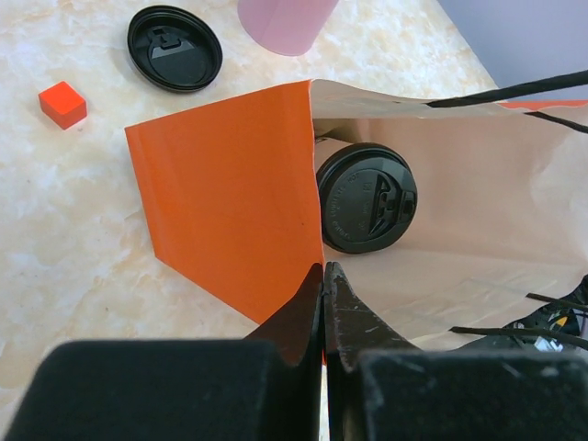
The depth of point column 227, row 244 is 204 mm.
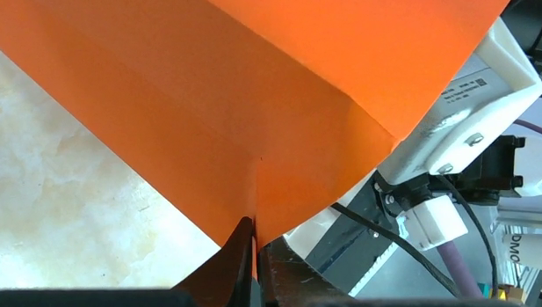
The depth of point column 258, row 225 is 125 mm.
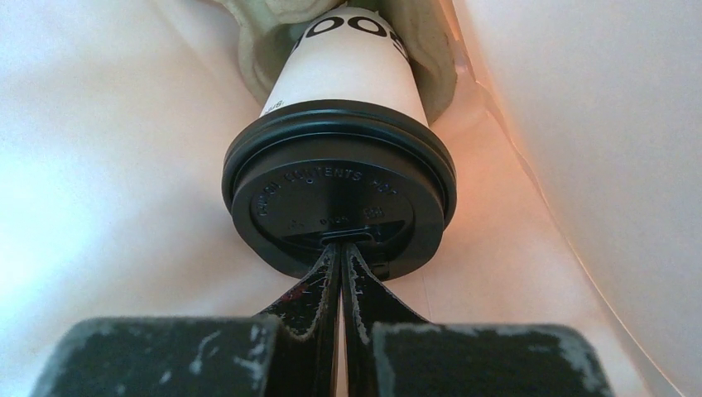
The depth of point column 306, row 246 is 156 mm.
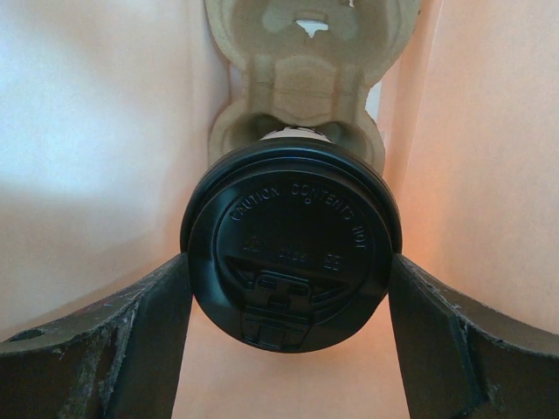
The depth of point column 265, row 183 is 131 mm.
